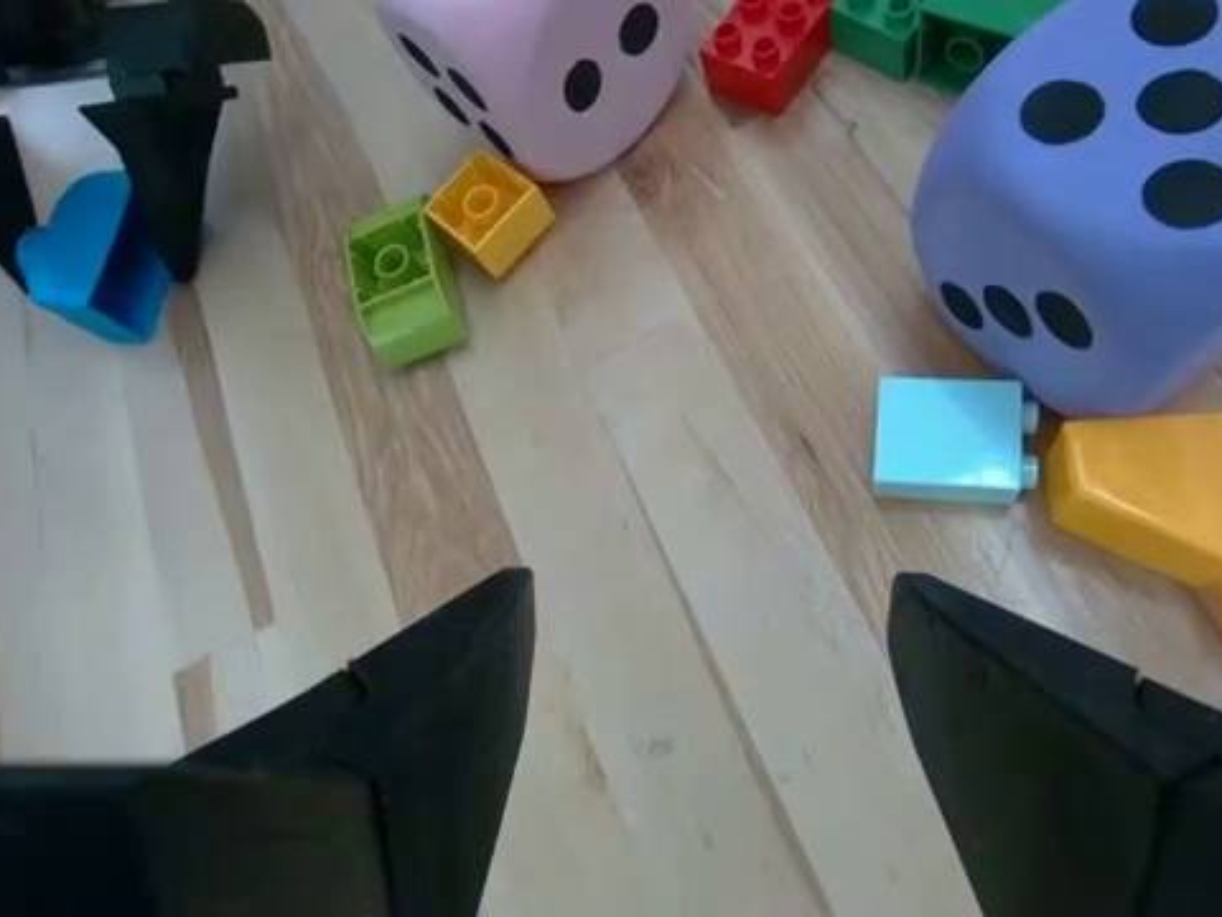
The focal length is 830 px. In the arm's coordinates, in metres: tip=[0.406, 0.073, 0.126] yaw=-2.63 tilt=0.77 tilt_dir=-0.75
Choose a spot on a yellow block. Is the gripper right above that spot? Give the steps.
Yellow block: pixel (1220, 497)
Going straight down, the gripper lands at: (812, 698)
Gap right in the picture ≈ 0.100 m
Gap up in the picture ≈ 0.040 m
Picture right, in the arm's axes = (cos(yaw), sin(yaw)) = (cos(-2.63), sin(-2.63)) = (-0.872, -0.490)
Picture up, in the arm's axes = (-sin(yaw), cos(yaw)) = (0.490, -0.872)
Move = gap right × picture right + gap up × picture up = 0.100 × (-0.872, -0.490) + 0.040 × (0.490, -0.872) = (-0.068, -0.084) m
Goal = tip + move = (0.406, 0.073) + (-0.068, -0.084) = (0.338, -0.011) m
Distance to move = √((-0.068)² + (-0.084)²) = 0.108 m
Lined up (within 0.02 m)? 0.108 ≥ 0.02, so no
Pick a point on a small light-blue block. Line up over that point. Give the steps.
Small light-blue block: pixel (950, 439)
Going straight down, the gripper lands at: (812, 698)
Gap right in the picture ≈ 0.044 m
Gap up in the picture ≈ 0.066 m
Picture right, in the arm's axes = (cos(yaw), sin(yaw)) = (cos(-2.63), sin(-2.63)) = (-0.872, -0.490)
Picture up, in the arm's axes = (-sin(yaw), cos(yaw)) = (0.490, -0.872)
Move = gap right × picture right + gap up × picture up = 0.044 × (-0.872, -0.490) + 0.066 × (0.490, -0.872) = (-0.006, -0.079) m
Goal = tip + move = (0.406, 0.073) + (-0.006, -0.079) = (0.400, -0.006) m
Distance to move = √((-0.006)² + (-0.079)²) = 0.079 m
Lined up already (within 0.02 m)? 0.079 ≥ 0.02, so no
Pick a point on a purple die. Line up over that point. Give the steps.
Purple die: pixel (1159, 189)
Going straight down, the gripper lands at: (812, 698)
Gap right in the picture ≈ 0.085 m
Gap up in the picture ≈ 0.092 m
Picture right, in the arm's axes = (cos(yaw), sin(yaw)) = (cos(-2.63), sin(-2.63)) = (-0.872, -0.490)
Picture up, in the arm's axes = (-sin(yaw), cos(yaw)) = (0.490, -0.872)
Move = gap right × picture right + gap up × picture up = 0.085 × (-0.872, -0.490) + 0.092 × (0.490, -0.872) = (-0.029, -0.122) m
Goal = tip + move = (0.406, 0.073) + (-0.029, -0.122) = (0.377, -0.049) m
Distance to move = √((-0.029)² + (-0.122)²) = 0.125 m
Lined up already (within 0.02 m)? 0.125 ≥ 0.02, so no
